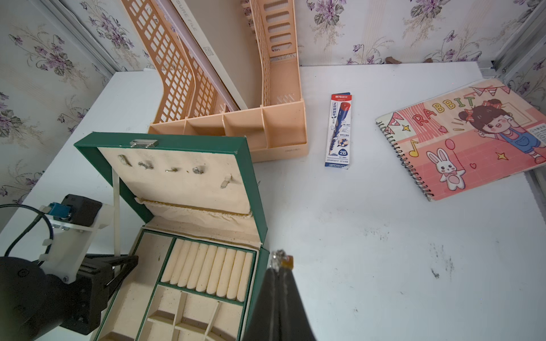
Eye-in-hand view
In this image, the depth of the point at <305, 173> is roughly 40.2 cm.
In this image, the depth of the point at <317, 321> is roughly 29.2 cm.
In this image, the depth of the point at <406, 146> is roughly 38.6 cm.
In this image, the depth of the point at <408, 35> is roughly 47.7 cm.
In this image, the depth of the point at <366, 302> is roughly 29.4 cm.
